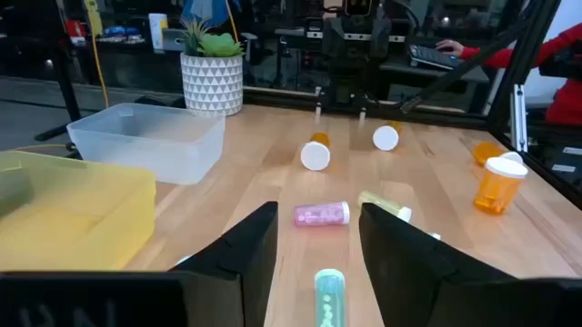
Q: distance from fingertips to the purple bottle, in centimeters? Leave out the unit.
A: 23.5
Q: Quick sanity check: is the white cap at column 316, row 154 closer than 55 cm to the end effector tips?
A: Yes
